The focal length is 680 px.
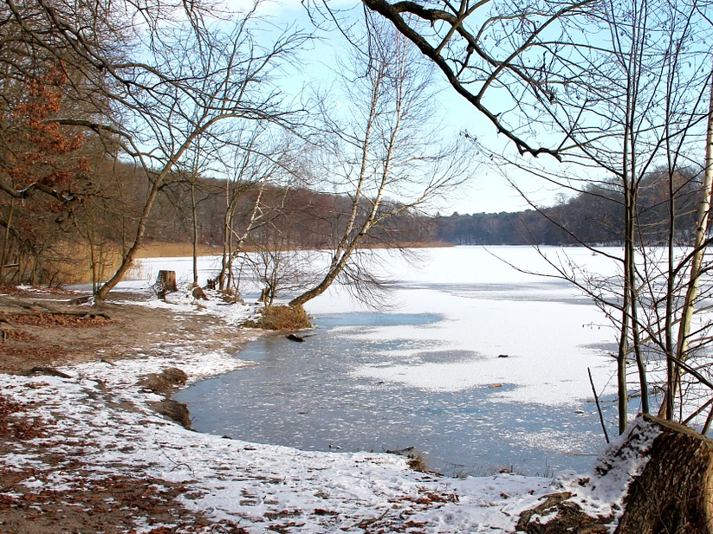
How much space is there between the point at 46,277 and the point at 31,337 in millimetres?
13879

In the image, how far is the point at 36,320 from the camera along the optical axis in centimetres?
1354

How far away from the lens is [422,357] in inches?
519

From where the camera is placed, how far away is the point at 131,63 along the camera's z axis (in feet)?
18.7

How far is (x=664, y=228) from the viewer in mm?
5515

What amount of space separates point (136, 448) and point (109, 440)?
0.33 metres

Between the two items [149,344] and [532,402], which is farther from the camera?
[149,344]

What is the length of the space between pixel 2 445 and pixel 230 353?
8.73m

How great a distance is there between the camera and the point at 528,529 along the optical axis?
151 inches

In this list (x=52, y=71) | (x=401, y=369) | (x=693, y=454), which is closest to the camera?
(x=693, y=454)

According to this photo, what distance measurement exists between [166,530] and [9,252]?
22301 millimetres

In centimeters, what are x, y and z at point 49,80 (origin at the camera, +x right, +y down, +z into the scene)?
(-360, -219, 843)

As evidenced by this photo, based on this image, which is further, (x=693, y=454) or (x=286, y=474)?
(x=286, y=474)

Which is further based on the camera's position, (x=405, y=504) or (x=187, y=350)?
(x=187, y=350)

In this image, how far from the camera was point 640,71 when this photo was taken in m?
4.27

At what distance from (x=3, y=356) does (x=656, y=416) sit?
9096 millimetres

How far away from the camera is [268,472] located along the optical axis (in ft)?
17.4

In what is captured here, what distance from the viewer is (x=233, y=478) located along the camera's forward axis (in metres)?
5.03

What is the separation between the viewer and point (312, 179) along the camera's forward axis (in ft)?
61.3

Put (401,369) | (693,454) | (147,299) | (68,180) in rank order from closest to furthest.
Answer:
1. (693,454)
2. (401,369)
3. (68,180)
4. (147,299)

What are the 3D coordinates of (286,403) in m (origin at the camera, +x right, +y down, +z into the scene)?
(-0.97, 1.91, 9.52)

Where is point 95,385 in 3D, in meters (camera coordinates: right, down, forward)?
(-3.18, 1.46, 8.57)

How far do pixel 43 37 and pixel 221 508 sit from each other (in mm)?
8601
